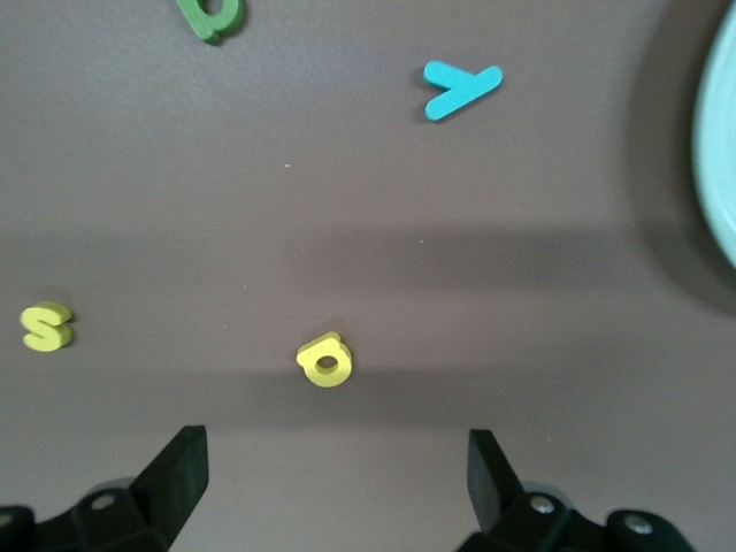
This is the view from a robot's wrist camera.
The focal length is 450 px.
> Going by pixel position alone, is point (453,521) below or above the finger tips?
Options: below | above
below
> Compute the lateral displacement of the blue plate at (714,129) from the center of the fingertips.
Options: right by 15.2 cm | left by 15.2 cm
right by 15.2 cm
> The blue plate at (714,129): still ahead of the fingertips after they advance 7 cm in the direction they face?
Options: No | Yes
No
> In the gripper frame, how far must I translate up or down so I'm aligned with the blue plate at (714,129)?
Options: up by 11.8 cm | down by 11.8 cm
up by 11.8 cm
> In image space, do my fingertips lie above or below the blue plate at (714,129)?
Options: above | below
below
